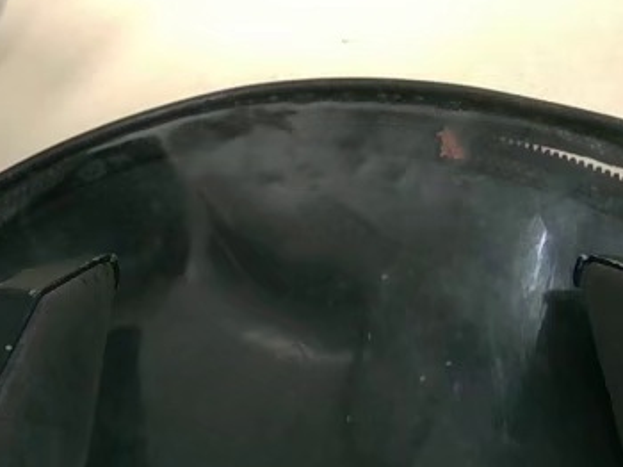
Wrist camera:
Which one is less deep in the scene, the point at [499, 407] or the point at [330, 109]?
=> point at [499, 407]
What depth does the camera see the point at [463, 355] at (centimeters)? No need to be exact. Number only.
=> 10
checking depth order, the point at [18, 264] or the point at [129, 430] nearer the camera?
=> point at [129, 430]
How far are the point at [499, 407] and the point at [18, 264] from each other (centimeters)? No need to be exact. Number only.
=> 8
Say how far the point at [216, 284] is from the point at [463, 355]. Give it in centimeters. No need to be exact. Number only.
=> 4
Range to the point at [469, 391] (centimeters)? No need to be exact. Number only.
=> 10
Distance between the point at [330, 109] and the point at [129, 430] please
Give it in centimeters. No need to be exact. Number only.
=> 7
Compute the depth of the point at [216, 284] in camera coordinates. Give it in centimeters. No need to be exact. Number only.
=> 11
